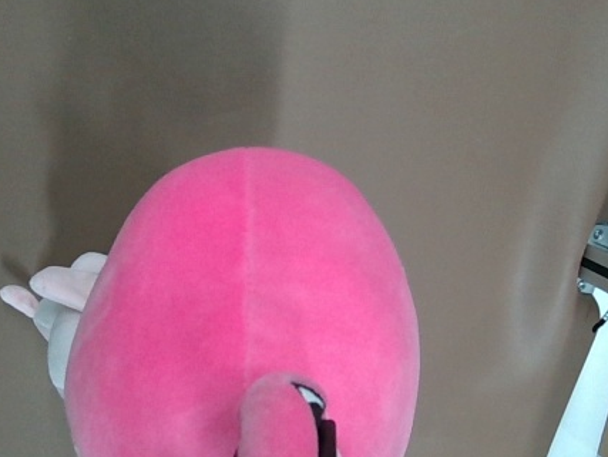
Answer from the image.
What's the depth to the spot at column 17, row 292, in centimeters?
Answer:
Somewhere near 47.5 centimeters.
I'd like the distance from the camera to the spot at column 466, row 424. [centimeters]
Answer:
It's about 62.4 centimeters away.
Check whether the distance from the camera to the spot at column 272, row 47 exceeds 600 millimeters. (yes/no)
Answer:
No.
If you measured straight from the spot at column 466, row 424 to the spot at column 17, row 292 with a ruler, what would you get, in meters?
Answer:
About 0.491 meters.
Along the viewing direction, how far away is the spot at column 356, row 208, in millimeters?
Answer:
I'd say 214 millimeters.
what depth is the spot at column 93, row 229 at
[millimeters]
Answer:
480 millimeters from the camera.
